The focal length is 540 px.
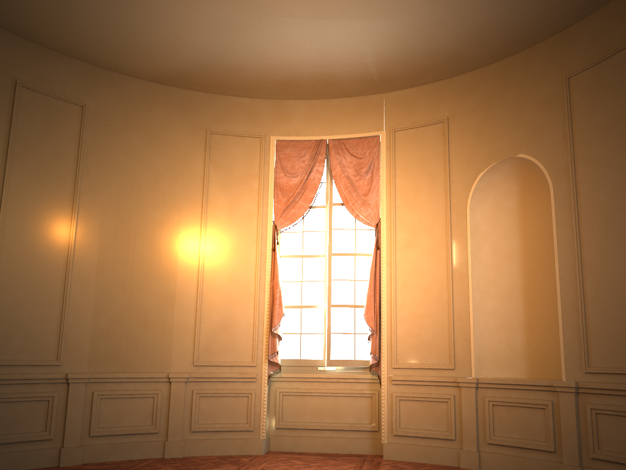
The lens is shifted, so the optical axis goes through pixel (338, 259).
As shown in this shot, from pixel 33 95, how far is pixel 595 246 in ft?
18.7

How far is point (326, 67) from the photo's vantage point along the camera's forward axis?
6053mm

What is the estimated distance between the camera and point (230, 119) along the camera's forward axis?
6684 millimetres

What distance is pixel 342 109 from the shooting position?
22.1 ft

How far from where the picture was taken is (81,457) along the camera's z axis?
17.7ft

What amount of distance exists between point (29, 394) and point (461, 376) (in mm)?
4272

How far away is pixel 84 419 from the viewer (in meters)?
5.52

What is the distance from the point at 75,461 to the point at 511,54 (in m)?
6.10

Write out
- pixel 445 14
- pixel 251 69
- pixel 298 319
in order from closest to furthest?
pixel 445 14 < pixel 251 69 < pixel 298 319

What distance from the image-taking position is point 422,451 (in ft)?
18.7

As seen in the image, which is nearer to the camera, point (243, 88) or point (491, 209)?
point (491, 209)

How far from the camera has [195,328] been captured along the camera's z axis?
20.1 feet

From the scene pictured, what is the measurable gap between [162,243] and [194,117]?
161 cm

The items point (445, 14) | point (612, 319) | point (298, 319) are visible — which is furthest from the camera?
point (298, 319)

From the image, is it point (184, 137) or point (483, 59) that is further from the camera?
point (184, 137)

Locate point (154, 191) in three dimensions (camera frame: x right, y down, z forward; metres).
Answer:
(-2.11, -0.79, 6.24)

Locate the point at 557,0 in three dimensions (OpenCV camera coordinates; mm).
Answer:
(1980, -2339, 4897)

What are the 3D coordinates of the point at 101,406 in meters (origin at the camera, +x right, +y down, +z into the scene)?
(-2.46, 1.51, 5.63)

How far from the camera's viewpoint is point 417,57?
584cm

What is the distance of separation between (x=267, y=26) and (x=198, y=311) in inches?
123

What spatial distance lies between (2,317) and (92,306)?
32.2 inches

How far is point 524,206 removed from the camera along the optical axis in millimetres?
5920

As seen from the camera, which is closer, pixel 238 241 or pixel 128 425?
pixel 128 425
